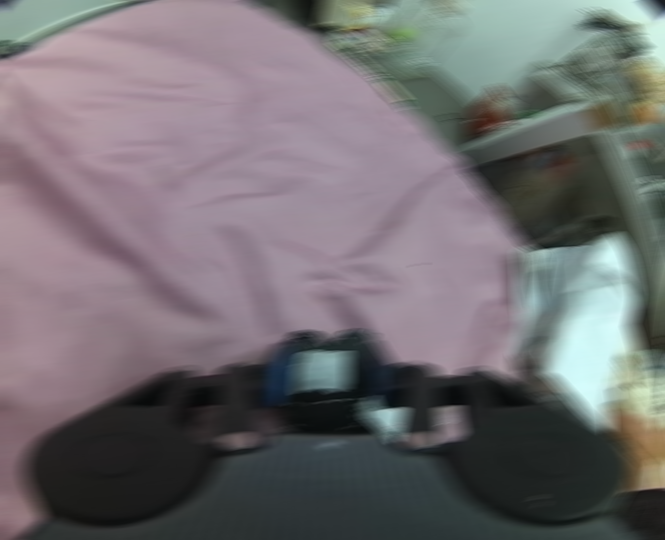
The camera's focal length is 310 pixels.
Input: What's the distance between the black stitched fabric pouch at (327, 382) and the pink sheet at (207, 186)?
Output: 5.3 in
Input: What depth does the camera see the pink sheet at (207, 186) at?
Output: 6.9 in
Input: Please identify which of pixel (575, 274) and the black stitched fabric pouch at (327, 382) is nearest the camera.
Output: the black stitched fabric pouch at (327, 382)
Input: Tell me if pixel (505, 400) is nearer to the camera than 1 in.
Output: no
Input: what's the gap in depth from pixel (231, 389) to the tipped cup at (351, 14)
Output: 13.2 in
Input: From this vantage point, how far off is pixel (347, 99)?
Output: 11.1 in
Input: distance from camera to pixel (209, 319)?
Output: 5.8 in
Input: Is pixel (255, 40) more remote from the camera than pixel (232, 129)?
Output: yes
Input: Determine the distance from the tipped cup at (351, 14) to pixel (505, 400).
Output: 24.4 in
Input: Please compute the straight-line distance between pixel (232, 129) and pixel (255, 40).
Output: 6.1 in
